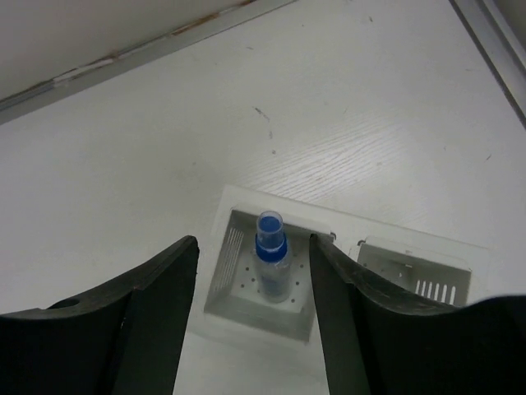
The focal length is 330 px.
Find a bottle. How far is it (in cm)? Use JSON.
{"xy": [273, 259], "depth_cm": 23.1}
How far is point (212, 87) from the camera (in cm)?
38.7
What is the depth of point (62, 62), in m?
0.400
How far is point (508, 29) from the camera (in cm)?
37.9
